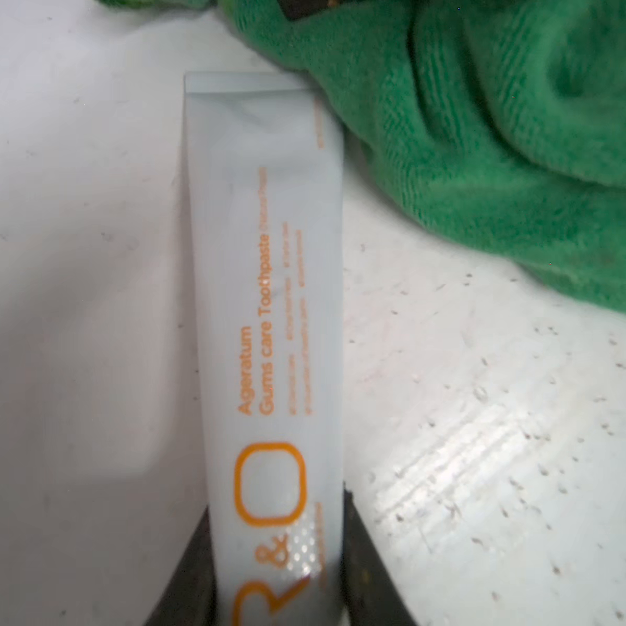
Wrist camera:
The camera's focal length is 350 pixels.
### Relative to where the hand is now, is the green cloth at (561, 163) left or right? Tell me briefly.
Should be right.

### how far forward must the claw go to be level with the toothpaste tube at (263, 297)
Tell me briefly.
0.014 m along the approach axis.

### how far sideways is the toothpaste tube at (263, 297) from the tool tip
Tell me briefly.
Maybe 0.003 m left.

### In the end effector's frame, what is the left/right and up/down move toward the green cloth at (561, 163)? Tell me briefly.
Go 0.059 m right and 0.080 m up.

